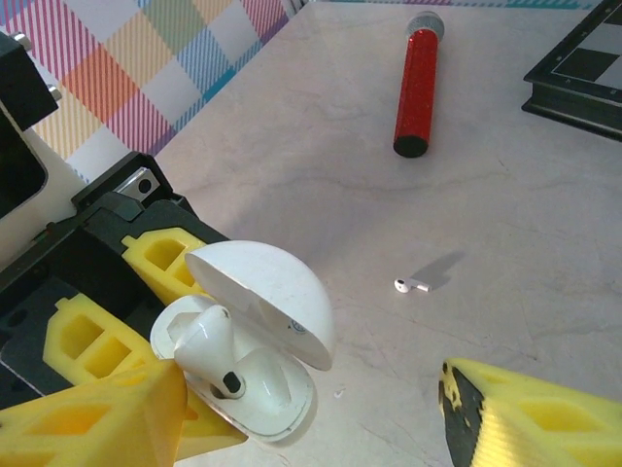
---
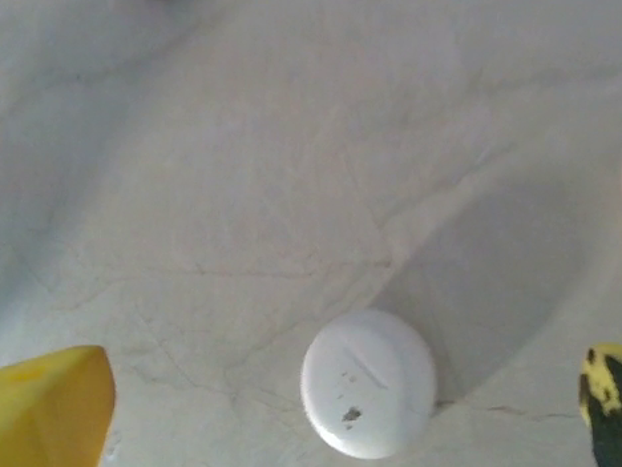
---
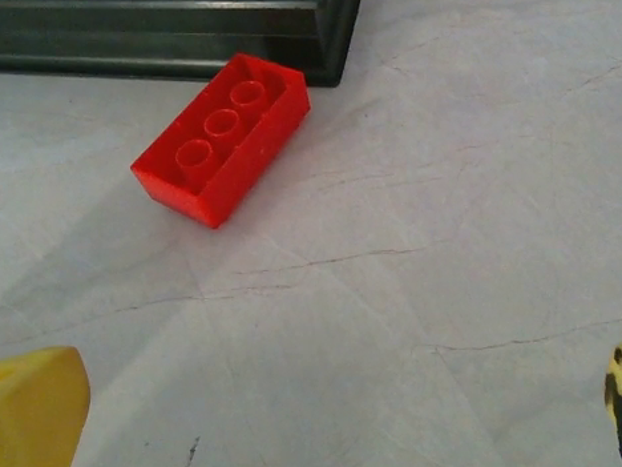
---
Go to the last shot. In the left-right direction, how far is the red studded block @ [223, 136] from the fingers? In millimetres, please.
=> About 40 mm to the left, I think.
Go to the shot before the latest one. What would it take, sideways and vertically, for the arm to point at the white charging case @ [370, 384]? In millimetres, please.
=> 10 mm to the right and 73 mm down should do it.
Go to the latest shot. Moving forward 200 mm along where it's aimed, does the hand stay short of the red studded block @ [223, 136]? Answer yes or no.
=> no
